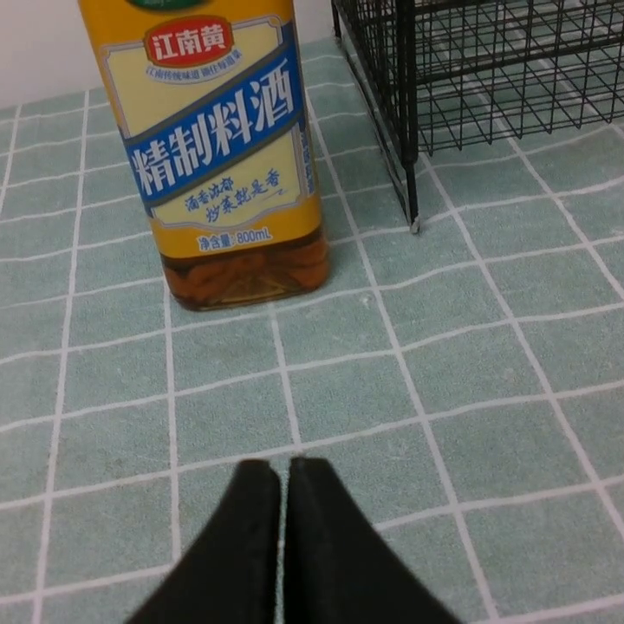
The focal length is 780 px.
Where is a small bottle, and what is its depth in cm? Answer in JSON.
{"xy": [198, 57], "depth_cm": 28.2}
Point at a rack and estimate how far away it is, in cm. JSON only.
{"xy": [479, 70], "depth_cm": 46.7}
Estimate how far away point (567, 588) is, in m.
0.235
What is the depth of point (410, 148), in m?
0.346
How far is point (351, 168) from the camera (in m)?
0.430
